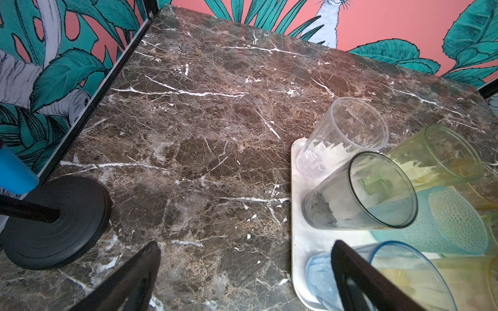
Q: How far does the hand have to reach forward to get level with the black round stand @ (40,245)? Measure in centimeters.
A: 8.4cm
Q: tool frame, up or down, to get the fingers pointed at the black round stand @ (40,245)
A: Down
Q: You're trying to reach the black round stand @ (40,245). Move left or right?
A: Left
